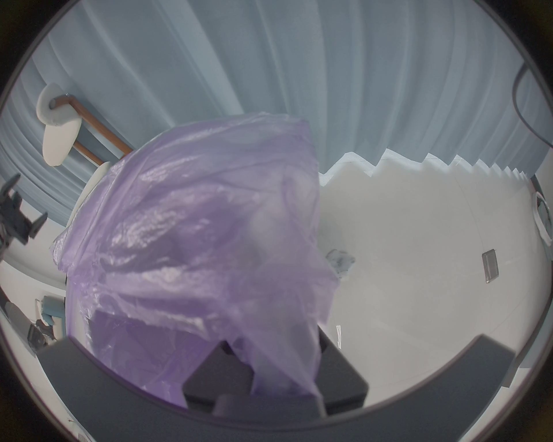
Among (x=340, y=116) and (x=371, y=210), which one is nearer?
(x=340, y=116)

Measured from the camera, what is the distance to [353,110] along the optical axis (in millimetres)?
336

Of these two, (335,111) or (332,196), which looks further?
(332,196)

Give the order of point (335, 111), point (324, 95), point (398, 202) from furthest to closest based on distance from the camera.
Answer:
point (398, 202), point (335, 111), point (324, 95)

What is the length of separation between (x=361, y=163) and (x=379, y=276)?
431 millimetres

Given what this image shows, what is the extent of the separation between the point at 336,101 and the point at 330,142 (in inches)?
5.36

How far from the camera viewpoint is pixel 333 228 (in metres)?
0.443

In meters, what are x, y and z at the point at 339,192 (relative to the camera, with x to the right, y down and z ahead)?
(0.222, -0.101, 0.490)

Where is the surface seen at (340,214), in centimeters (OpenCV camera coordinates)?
(20.8, -2.2, 45.5)

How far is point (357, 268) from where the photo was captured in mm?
377

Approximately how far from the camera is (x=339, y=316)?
33.7 centimetres

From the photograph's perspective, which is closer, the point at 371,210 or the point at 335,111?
the point at 335,111

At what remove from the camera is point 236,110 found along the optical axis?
315mm

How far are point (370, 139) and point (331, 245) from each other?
378 mm

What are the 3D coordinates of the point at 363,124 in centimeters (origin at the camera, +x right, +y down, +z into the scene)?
(27.6, -30.6, 37.7)

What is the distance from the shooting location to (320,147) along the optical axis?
432mm

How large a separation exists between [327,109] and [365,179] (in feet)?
0.962

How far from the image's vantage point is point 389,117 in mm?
295

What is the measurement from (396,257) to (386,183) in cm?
27.2

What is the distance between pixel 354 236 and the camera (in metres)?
0.414

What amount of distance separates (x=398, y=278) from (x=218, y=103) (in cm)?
71.5

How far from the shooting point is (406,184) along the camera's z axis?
0.429 meters

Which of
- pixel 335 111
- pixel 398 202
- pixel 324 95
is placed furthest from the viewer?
pixel 398 202
